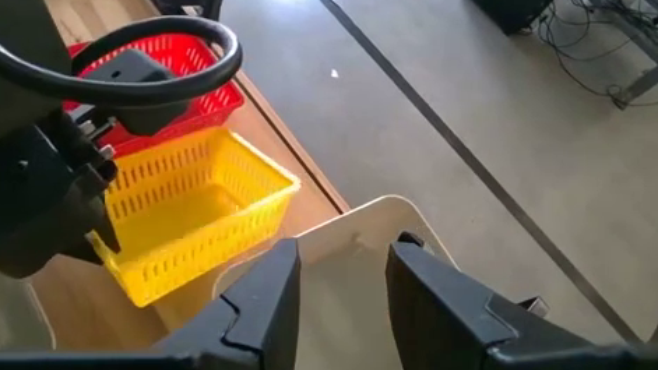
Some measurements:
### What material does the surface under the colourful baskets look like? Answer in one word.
Wood

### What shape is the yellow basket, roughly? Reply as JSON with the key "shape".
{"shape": "rectangular"}

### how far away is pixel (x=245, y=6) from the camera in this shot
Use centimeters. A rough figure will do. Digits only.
199

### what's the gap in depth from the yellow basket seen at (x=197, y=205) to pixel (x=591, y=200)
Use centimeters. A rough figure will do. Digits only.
173

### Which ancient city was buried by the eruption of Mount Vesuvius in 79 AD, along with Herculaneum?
Pompeii

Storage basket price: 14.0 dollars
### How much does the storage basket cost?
14.0 dollars

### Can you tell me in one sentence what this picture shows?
Two dark gripper fingers point toward a pale bin, with a yellow basket and a red basket on a wooden surface nearby and a grey floor beyond.

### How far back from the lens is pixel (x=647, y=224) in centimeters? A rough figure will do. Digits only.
224

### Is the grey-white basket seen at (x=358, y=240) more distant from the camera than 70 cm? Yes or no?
No

